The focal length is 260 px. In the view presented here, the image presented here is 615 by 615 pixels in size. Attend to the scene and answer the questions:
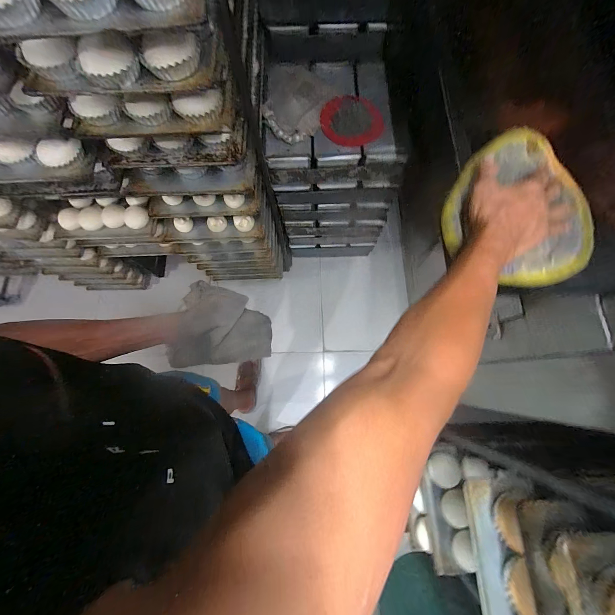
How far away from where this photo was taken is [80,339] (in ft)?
1.305

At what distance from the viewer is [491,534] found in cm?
50.7

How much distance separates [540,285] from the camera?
1.124 ft

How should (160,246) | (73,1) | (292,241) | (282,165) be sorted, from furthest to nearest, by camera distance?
(292,241) → (160,246) → (282,165) → (73,1)

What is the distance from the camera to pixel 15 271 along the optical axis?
107.1 cm

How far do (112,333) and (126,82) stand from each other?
412 millimetres

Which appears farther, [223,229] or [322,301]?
[322,301]

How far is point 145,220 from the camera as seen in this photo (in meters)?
0.814

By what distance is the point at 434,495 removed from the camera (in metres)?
0.793

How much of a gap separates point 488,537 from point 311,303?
3.519ft

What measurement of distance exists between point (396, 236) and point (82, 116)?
120.0 cm

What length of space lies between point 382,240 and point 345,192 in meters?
0.544

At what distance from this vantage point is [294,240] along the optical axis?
46.51 inches

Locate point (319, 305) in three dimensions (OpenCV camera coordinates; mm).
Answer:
(66, -10, 1407)

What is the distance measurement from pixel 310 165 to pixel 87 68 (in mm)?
500

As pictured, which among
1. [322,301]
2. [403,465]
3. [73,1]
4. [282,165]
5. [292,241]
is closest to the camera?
[403,465]

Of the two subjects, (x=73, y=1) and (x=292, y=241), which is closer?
(x=73, y=1)

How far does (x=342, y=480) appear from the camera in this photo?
5.15 inches

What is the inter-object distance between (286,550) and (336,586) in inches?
0.94

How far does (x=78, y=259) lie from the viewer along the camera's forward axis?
1.032 m

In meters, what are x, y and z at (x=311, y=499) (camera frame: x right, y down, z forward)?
(0.002, 0.090, 0.122)

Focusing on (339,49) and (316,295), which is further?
(316,295)

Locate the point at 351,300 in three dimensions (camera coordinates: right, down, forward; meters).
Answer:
(0.227, -0.039, 1.361)
